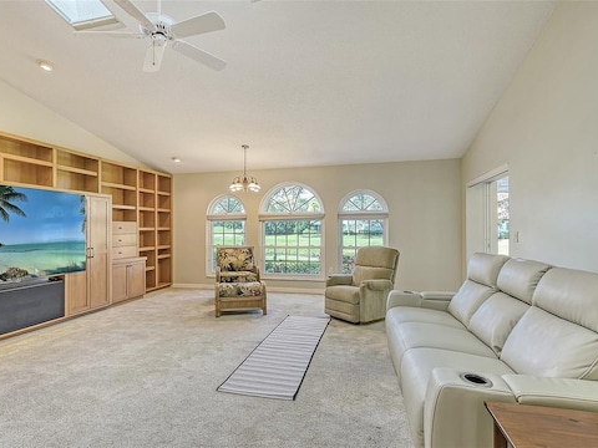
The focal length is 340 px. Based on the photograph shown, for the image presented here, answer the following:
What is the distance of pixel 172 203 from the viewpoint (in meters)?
7.20

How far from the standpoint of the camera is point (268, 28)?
3084mm

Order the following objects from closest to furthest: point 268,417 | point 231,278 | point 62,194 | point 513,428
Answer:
point 513,428 < point 268,417 < point 62,194 < point 231,278

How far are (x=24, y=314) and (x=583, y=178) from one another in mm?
5776

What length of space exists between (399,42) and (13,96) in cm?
470

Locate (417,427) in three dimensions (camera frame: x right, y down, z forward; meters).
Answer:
(0.58, 1.00, 1.69)

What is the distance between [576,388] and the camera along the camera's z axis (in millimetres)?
1447

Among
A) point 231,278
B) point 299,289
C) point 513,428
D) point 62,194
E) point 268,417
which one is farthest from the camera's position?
point 299,289

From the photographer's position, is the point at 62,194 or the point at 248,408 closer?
the point at 248,408

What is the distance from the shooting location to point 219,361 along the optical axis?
10.4 ft

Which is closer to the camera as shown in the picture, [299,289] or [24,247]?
[24,247]

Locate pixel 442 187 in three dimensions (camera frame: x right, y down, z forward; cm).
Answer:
(251, -64, 601)

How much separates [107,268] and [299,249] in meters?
3.40

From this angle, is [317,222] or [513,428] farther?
[317,222]

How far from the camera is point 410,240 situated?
6127 mm

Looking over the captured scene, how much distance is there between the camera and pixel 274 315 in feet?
15.9

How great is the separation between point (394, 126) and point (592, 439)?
4248 mm

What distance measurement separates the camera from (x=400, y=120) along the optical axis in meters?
4.64

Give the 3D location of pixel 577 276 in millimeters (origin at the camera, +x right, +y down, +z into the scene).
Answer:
(1507, 288, 1898)

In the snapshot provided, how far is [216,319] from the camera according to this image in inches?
182

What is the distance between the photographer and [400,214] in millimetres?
6162

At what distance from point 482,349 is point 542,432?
1.26 meters

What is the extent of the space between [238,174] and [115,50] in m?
3.60
